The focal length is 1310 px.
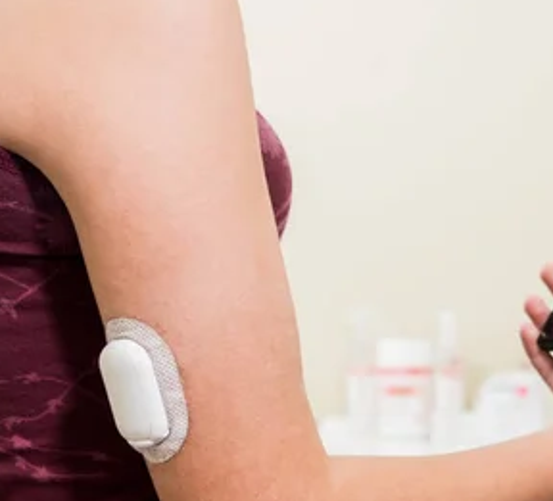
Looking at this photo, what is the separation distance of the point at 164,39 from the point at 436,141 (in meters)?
1.55

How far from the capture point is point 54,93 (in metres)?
0.54

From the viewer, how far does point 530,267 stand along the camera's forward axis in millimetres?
2010

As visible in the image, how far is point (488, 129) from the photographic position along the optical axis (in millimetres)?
2024

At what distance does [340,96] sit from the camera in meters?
2.10

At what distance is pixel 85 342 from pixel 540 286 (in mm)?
1452

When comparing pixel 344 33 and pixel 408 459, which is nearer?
pixel 408 459

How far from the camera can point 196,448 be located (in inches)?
21.4

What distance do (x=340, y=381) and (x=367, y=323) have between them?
125 mm

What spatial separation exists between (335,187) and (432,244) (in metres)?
0.18

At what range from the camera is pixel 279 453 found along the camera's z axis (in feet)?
1.77

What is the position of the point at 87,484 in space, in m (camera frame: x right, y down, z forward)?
(-0.09, 0.11, 0.61)

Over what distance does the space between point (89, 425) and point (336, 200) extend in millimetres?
1508

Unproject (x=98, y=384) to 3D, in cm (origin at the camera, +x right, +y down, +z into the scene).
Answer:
(-8, 6, 61)

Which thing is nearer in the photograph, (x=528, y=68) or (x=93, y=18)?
(x=93, y=18)

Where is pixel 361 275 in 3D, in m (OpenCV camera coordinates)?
(0.14, 0.04, 2.09)

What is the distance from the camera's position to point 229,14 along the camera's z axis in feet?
1.83

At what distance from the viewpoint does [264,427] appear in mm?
538

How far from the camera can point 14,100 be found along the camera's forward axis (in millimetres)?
551

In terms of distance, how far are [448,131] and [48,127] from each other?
155cm

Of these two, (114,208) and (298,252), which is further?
(298,252)
